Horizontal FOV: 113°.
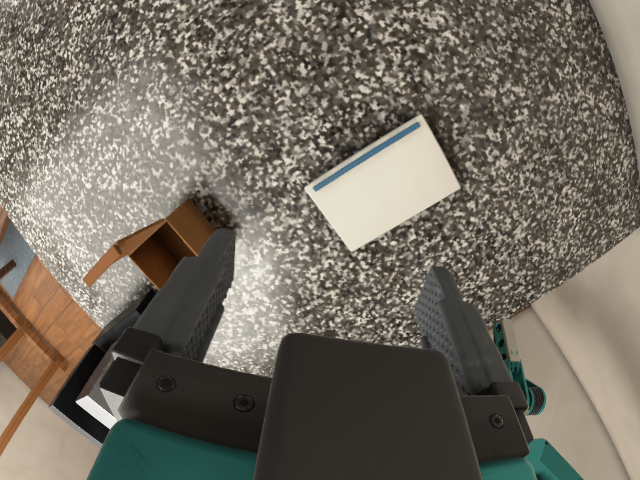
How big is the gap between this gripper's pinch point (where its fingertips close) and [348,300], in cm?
26.2

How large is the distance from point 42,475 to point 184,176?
168.01 inches

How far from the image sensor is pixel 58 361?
1915 millimetres

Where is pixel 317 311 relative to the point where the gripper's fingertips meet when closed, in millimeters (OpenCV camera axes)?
(-9, 78, 263)

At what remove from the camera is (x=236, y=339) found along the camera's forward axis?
0.454 metres

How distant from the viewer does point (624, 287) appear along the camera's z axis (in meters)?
0.463

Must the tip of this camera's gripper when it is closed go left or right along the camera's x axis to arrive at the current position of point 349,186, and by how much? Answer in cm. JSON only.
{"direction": "right", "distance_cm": 2.4}

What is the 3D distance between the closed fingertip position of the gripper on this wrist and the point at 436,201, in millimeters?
213

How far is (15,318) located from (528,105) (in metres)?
3.103

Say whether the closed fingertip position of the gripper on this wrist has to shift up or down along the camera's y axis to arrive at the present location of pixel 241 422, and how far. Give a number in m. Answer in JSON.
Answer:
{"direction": "down", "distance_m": 0.021}

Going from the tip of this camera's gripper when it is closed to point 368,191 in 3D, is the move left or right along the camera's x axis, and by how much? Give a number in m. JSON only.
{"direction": "right", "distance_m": 0.044}

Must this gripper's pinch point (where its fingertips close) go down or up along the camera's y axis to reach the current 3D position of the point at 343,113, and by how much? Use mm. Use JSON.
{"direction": "up", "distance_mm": 142}

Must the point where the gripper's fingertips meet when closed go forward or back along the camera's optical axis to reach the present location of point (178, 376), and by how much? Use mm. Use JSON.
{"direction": "back", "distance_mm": 94}

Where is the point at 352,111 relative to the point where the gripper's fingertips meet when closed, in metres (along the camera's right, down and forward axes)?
(0.027, -0.144, 0.148)

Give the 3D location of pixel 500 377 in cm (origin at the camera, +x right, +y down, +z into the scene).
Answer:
(6.0, 4.5, 9.0)

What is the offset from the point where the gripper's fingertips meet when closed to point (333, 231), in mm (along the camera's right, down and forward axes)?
(10, -26, 209)

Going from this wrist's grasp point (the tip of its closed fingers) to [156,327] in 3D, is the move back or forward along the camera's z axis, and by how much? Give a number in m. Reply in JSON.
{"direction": "back", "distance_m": 0.072}

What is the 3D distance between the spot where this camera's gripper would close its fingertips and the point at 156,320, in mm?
89

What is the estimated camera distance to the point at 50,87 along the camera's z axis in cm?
28.8

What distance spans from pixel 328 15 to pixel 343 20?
0.050ft
